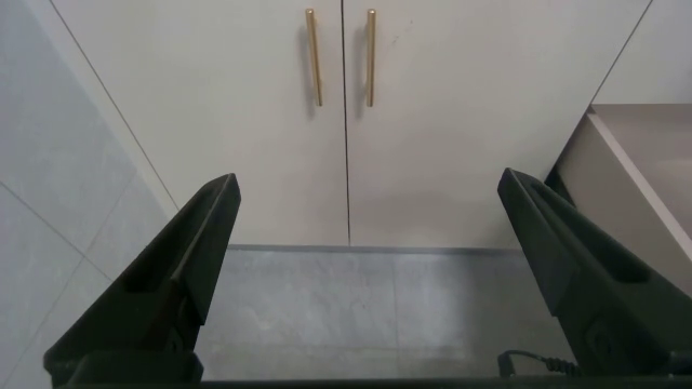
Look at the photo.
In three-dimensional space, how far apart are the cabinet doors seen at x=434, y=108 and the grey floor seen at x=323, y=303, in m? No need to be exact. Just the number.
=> 0.56
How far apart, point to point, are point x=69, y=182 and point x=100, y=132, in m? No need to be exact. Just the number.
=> 0.10
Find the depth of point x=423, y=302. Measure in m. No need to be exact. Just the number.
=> 0.91
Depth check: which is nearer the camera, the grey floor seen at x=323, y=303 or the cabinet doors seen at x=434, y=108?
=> cabinet doors
